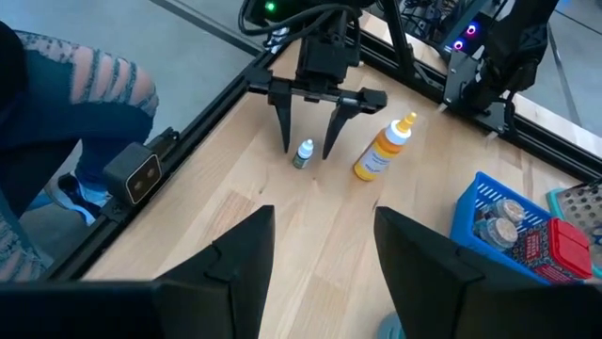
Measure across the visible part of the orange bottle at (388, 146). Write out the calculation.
Physical span ~ 3.4 cm
Opposite edges: (375, 136), (397, 154)
Span in pixels = sqrt((397 - 375)**2 + (154 - 136)**2) = 28 px
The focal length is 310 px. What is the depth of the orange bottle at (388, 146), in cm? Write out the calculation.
Depth = focal length * physical span / span in pixels = 310 * 3.4 / 28 = 37.6 cm
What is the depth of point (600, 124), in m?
2.47
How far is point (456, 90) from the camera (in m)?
0.58
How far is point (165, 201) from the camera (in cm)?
33.0
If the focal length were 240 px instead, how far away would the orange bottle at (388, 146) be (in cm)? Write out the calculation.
Depth = focal length * physical span / span in pixels = 240 * 3.4 / 28 = 29.1 cm
